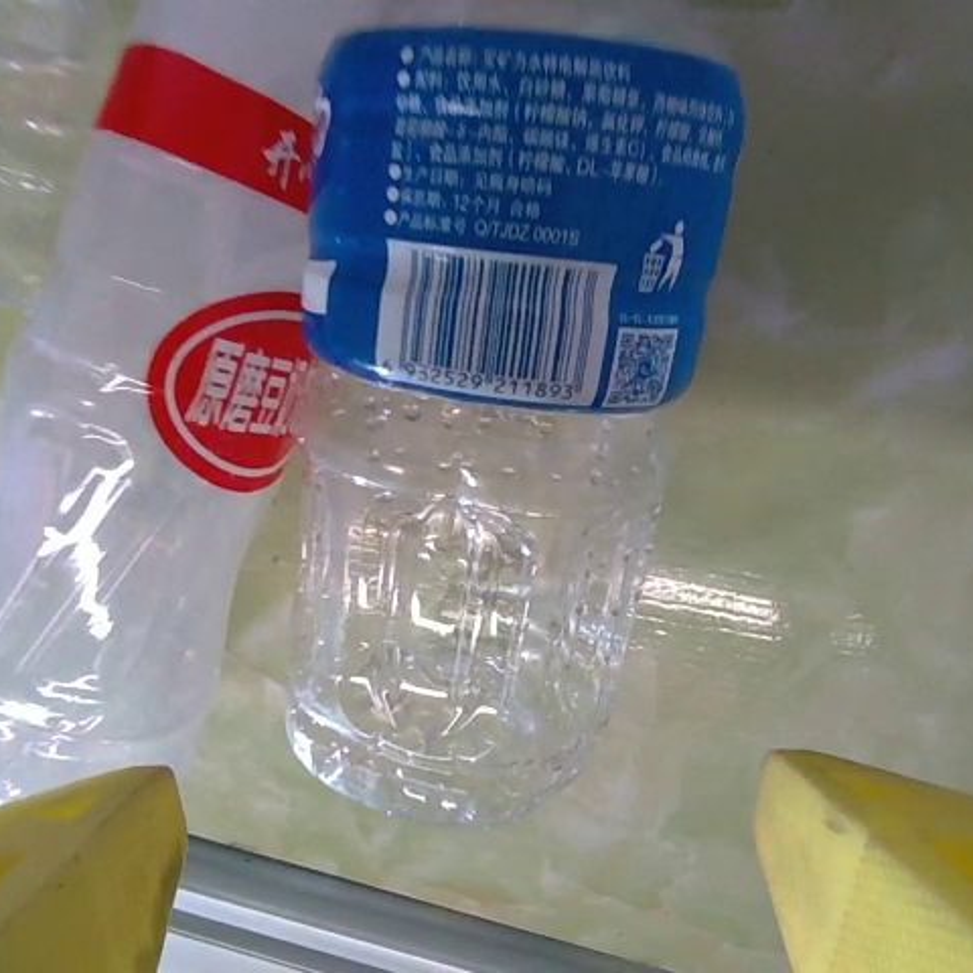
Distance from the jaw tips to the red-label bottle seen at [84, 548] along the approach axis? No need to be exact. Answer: 0.05 m
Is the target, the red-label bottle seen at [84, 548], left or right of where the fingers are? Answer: Left
